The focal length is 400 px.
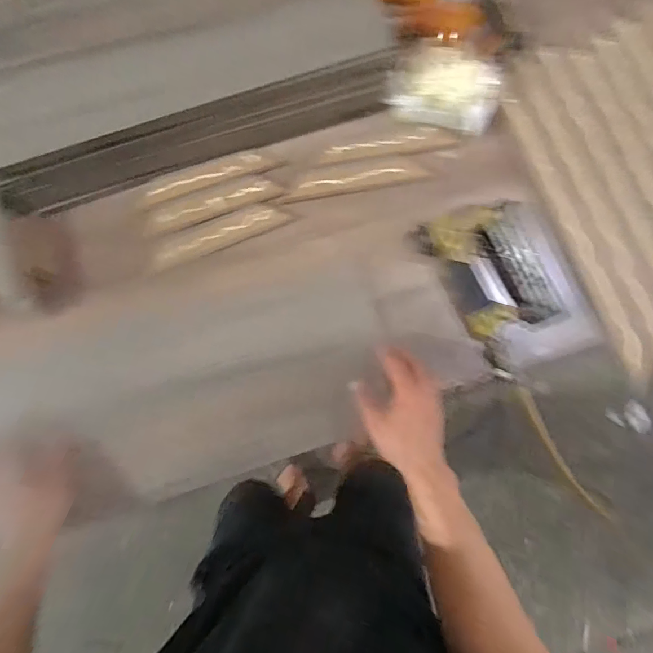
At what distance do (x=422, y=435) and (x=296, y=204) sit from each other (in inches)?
13.92

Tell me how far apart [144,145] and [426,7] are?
0.467 m

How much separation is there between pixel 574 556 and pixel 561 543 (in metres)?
0.045

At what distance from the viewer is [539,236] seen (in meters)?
0.564

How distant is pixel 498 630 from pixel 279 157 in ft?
1.925

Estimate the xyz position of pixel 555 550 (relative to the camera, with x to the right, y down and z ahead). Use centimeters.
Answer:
(71.4, 68.8, 137.7)

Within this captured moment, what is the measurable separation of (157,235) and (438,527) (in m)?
0.494

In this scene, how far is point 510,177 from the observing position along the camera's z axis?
22.81 inches

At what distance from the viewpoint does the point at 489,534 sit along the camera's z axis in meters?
1.378

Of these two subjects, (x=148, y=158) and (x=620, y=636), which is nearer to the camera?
(x=148, y=158)

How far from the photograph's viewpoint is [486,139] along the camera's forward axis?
0.577 meters

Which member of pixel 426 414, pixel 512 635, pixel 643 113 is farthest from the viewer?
pixel 643 113

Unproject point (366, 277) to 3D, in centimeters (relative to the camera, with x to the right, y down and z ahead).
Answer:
(5.4, -7.0, 55.1)

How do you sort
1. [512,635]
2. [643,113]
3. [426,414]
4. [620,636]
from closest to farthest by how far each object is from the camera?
[512,635] → [426,414] → [643,113] → [620,636]

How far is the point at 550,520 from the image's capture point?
1.389 m

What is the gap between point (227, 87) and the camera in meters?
0.518

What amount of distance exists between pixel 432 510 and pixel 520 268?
1.077 ft

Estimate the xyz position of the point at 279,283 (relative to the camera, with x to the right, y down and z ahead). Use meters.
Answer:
(-0.065, -0.062, 0.548)

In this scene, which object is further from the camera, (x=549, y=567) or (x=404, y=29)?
(x=549, y=567)

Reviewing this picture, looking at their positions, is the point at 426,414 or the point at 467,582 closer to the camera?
the point at 467,582

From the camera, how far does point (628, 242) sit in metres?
0.572

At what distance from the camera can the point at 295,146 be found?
1.886ft

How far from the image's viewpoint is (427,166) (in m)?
0.580
